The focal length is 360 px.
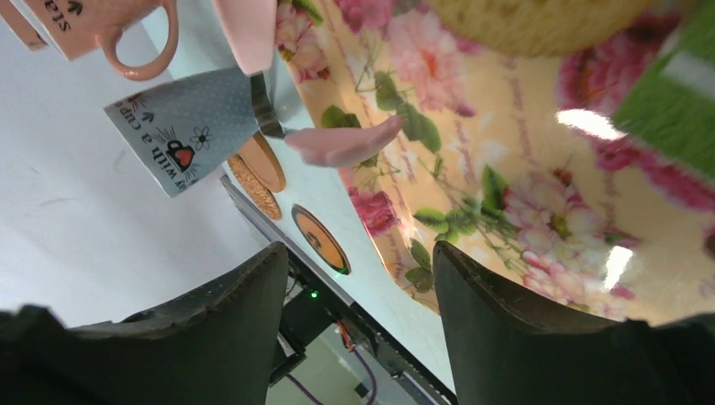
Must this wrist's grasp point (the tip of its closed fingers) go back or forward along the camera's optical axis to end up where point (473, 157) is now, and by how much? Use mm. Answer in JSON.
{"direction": "back", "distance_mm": 27}

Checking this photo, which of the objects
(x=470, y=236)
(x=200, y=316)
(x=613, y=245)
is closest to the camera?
(x=200, y=316)

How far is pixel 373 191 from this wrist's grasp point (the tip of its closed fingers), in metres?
0.05

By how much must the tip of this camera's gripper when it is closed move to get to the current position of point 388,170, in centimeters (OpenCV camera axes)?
(1.4, -3.3, 2.5)

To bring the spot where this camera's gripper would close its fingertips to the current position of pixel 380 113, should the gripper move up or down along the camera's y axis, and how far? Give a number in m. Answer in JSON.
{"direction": "up", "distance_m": 0.055}

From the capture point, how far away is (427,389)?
397mm

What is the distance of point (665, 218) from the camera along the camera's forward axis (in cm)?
8.5

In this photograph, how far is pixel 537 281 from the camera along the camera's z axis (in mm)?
137

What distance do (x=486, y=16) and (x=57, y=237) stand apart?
0.66 m

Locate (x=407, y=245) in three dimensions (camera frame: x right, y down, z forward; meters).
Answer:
(0.027, 0.025, 0.209)

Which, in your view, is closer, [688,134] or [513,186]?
[688,134]

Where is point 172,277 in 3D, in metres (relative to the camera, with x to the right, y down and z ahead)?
(-0.367, 0.144, 0.703)

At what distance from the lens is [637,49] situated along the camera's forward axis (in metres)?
0.07

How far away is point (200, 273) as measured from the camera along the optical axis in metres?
0.74

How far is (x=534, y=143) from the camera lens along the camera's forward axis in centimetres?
10.0

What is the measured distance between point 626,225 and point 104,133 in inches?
23.87

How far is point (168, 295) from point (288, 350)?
15.58 inches

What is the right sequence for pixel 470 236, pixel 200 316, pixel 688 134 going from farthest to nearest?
pixel 470 236
pixel 200 316
pixel 688 134

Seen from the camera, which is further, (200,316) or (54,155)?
(54,155)

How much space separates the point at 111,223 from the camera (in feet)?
1.88

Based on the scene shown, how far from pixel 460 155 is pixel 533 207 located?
0.03 metres

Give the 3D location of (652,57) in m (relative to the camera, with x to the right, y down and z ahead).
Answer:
(0.055, -0.028, 0.068)

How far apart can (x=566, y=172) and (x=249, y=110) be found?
0.21 meters

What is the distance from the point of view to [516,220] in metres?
0.12

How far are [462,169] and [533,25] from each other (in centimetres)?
5.7

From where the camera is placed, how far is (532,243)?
12.6 centimetres

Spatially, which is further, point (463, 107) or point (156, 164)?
point (156, 164)
